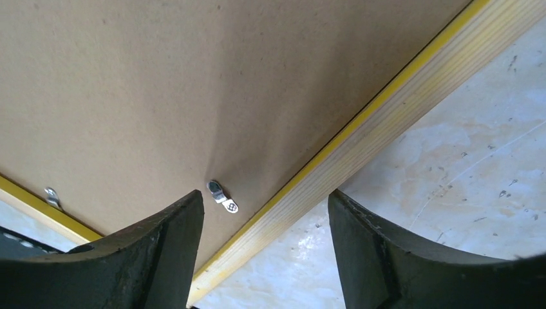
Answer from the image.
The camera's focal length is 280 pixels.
- required lateral move for the small metal clip at 222,199: left
